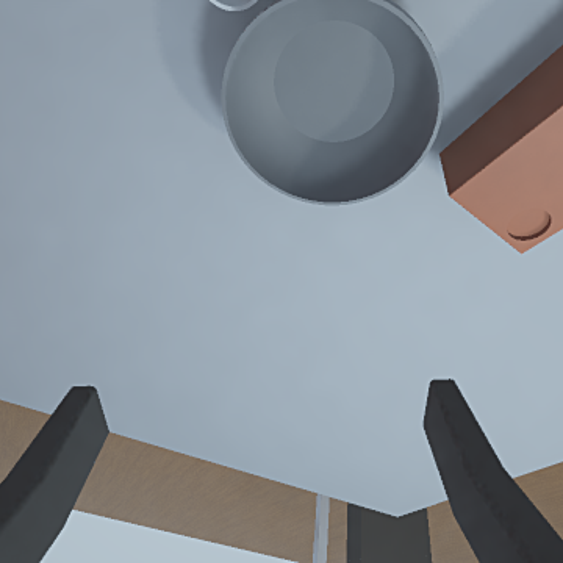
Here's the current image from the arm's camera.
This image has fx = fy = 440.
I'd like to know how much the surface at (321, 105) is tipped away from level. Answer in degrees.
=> 0 degrees
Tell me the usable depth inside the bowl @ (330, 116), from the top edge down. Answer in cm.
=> 4.8 cm
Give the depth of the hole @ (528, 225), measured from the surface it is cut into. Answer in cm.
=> 0.5 cm
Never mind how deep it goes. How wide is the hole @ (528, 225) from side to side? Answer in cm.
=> 3.2 cm
